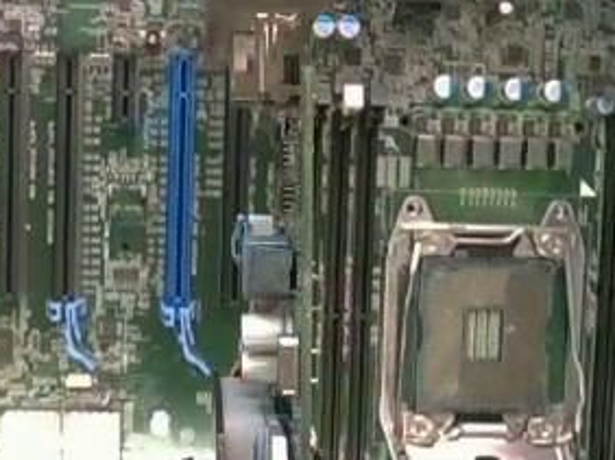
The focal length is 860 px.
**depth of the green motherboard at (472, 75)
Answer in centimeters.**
32.0 cm

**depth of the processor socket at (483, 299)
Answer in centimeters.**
32.2 cm

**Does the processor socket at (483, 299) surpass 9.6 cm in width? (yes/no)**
No

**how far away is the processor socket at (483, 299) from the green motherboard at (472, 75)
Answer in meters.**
0.084 m

